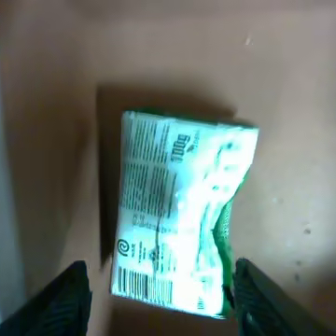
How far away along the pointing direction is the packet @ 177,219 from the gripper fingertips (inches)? 1.2 inches
